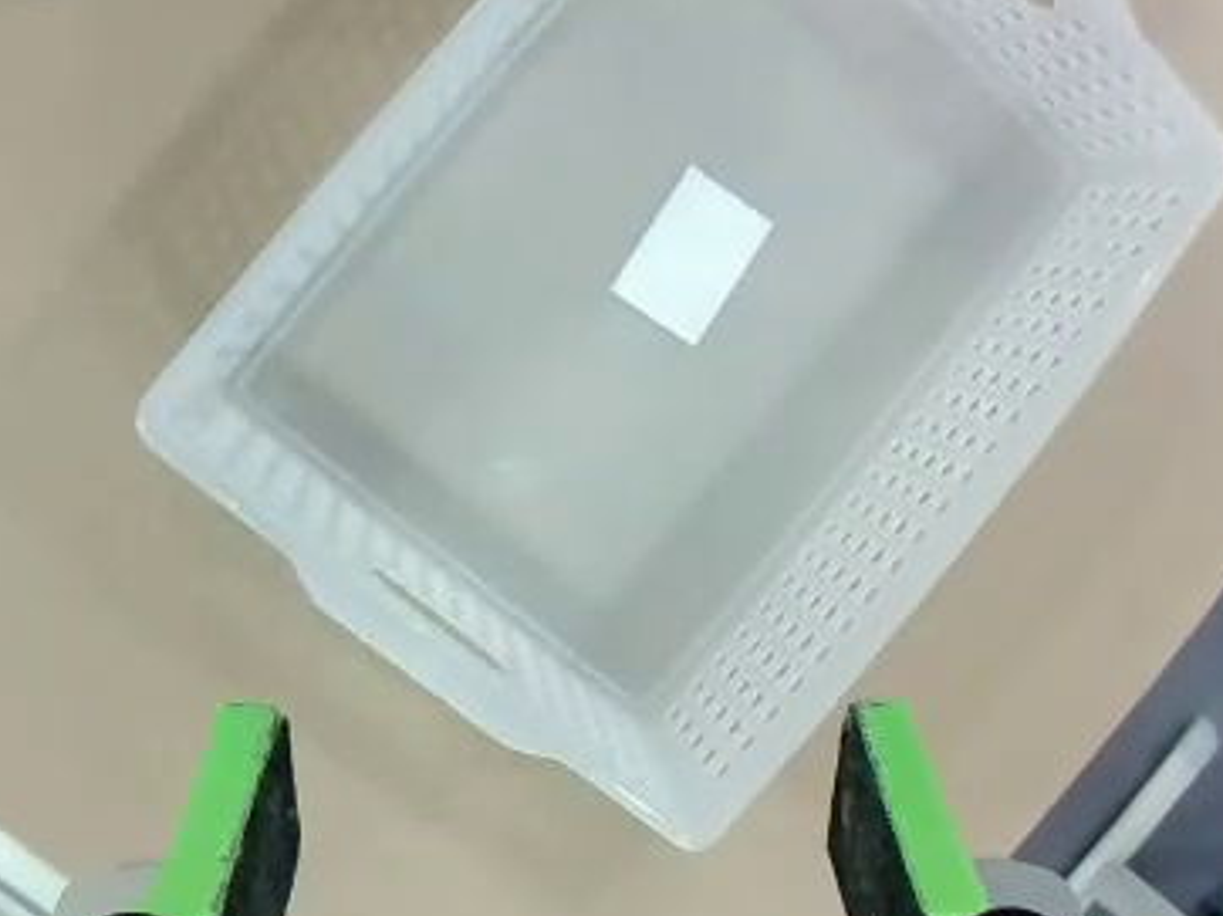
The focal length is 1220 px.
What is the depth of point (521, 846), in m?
0.43
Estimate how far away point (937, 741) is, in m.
0.45
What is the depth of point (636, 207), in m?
0.41
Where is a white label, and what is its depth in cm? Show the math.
Pixel: (690, 255)
Edges: (649, 320), (732, 196)
Size in pixels = √((732 - 649)² + (320 - 196)²) = 149 px
Actual size ≈ 5.3 cm
Distance = focal length · actual size / size in pixels = 1220 · 5.3 / 149 = 43.4 cm
